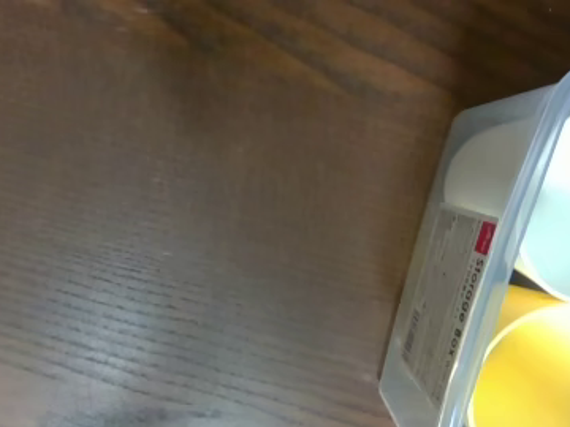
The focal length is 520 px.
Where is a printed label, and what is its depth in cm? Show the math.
Location: (461, 231)
Edges: (421, 384), (467, 213)
Apparent size = √((467 − 421)² + (384 − 213)²) = 177 px
Real size ≈ 7.7 cm
Depth = focal length × real size ÷ apparent size = 520 × 7.7 ÷ 177 = 22.6 cm
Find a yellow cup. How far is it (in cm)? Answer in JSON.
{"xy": [559, 388], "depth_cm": 23.9}
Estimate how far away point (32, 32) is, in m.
0.231
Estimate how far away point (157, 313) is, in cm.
27.2
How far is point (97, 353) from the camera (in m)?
0.274
